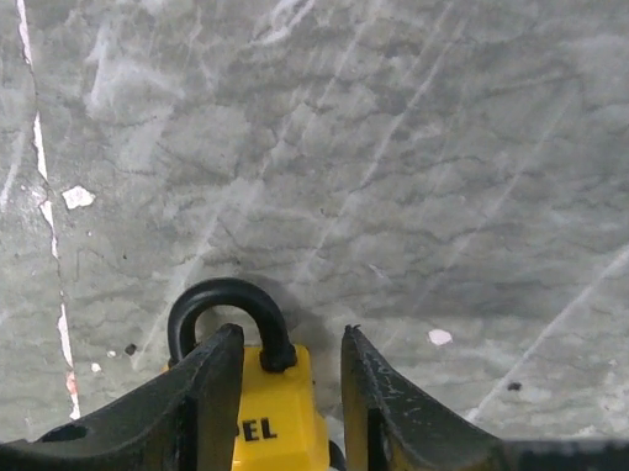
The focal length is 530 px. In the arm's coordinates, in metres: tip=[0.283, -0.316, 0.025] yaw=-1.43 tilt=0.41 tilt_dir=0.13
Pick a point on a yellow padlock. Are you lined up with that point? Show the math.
Yellow padlock: at (280, 434)
Spot straight below the gripper: (292, 322)
Error right in the image ≈ -0.003 m
Error up in the image ≈ -0.027 m
Image right, in the arm's axes = (cos(yaw), sin(yaw)) = (cos(-1.43), sin(-1.43)) = (0.140, -0.990)
Image up, in the arm's axes = (-sin(yaw), cos(yaw)) = (0.990, 0.140)
Move = error right × image right + error up × image up = -0.003 × (0.140, -0.990) + (-0.027) × (0.990, 0.140) = (-0.027, -0.001) m
New position = tip + move = (0.283, -0.316) + (-0.027, -0.001) = (0.256, -0.317) m
Distance to move = √((-0.027)² + (-0.001)²) = 0.027 m
Lined up (within 0.02 m)? 0.027 ≥ 0.02, so no
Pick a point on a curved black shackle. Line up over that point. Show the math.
Curved black shackle: at (225, 290)
Spot straight below the gripper: (292, 322)
Error right in the image ≈ -0.020 m
Error up in the image ≈ 0.010 m
Image right, in the arm's axes = (cos(yaw), sin(yaw)) = (cos(-1.43), sin(-1.43)) = (0.140, -0.990)
Image up, in the arm's axes = (-sin(yaw), cos(yaw)) = (0.990, 0.140)
Move = error right × image right + error up × image up = -0.020 × (0.140, -0.990) + 0.010 × (0.990, 0.140) = (0.007, 0.021) m
New position = tip + move = (0.283, -0.316) + (0.007, 0.021) = (0.290, -0.295) m
Distance to move = √(0.007² + 0.021²) = 0.022 m
Lined up already (within 0.02 m)? 0.022 ≥ 0.02, so no
